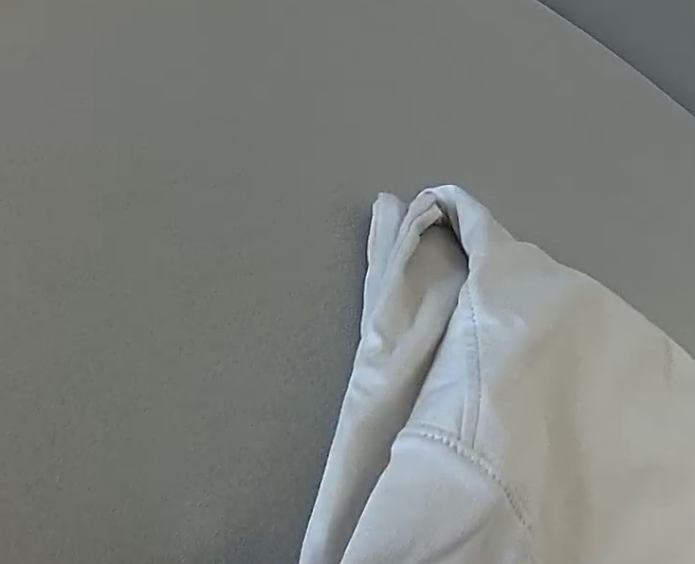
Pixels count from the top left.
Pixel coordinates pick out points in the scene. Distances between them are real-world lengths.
Please compute the straight-line distance between the spot at pixel column 398, row 186 and the spot at pixel column 73, row 310. No need to be exact. ~140 mm
Is the spot at pixel column 61, row 502 or the spot at pixel column 398, row 186 the nearer one? the spot at pixel column 61, row 502
Tell me: the spot at pixel column 431, row 73 or the spot at pixel column 73, row 310, which is nearer the camera? the spot at pixel column 73, row 310
For this image, determine the depth of the spot at pixel column 218, row 339. No need to be exact. ~188 mm
